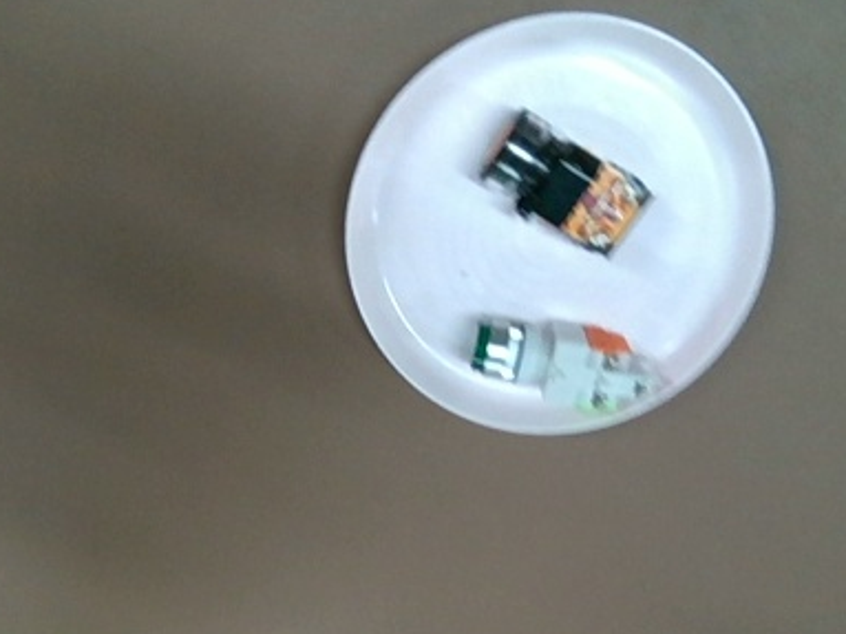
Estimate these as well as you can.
**Question:** The white plate — how wide is it in reality, in millimeters? A rough figure will do. Tell me briefly.
**Answer:** Close to 185 millimeters.

**Question:** What distance separates the white plate from the camera, in millimeters? A rough figure will do. Tell me briefly.
**Answer:** Looks like 398 millimeters.

